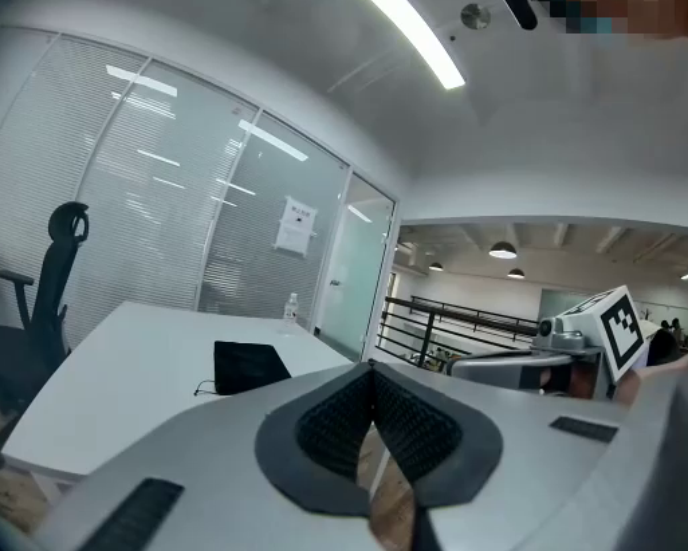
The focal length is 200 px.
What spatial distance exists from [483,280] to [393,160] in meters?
4.582

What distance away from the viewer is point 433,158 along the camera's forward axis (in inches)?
99.43

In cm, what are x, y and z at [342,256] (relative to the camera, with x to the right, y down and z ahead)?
(-1.9, -22.0, 236.5)

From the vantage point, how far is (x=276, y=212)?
5.601 ft

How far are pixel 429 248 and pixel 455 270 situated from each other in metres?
1.031

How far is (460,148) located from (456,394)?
10.520 feet

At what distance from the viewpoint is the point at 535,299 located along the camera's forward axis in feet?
13.636

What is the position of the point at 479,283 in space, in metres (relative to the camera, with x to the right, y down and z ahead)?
(3.925, 0.280, 5.107)

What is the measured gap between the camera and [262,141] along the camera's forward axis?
1506 millimetres

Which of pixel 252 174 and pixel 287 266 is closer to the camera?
pixel 252 174

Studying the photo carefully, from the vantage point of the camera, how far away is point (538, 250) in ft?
13.967

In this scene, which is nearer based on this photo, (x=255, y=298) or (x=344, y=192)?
(x=255, y=298)

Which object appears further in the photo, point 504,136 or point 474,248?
point 474,248

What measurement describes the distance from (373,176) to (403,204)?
0.679 m

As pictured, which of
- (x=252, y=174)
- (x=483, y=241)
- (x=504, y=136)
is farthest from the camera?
(x=483, y=241)

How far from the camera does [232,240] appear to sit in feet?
4.979

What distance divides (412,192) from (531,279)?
4762 mm

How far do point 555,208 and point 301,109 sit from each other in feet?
8.835

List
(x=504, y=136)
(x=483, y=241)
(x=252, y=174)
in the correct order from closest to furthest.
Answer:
(x=252, y=174) < (x=504, y=136) < (x=483, y=241)

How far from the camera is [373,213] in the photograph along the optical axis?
255.3 cm

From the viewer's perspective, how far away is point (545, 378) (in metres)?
0.104

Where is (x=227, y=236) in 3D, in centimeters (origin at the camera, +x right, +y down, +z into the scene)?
(-91.9, -29.3, 148.8)

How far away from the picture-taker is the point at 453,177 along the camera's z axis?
87.65 inches
